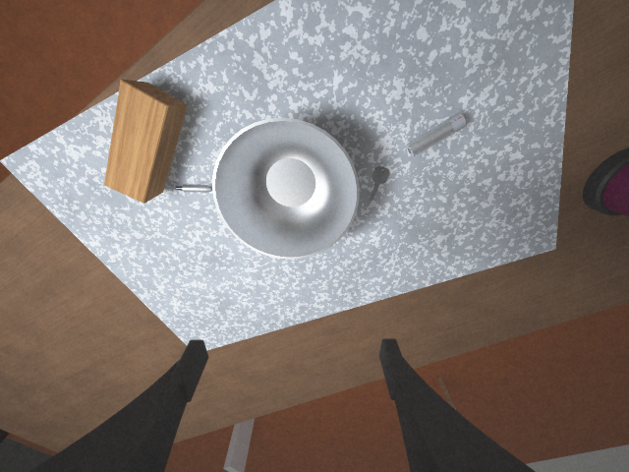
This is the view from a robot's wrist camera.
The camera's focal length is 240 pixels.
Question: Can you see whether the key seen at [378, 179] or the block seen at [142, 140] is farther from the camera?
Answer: The key

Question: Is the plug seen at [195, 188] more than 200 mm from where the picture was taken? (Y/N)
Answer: Y

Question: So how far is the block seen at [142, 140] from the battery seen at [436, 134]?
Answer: 334 mm

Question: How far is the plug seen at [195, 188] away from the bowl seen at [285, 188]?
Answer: 122 mm

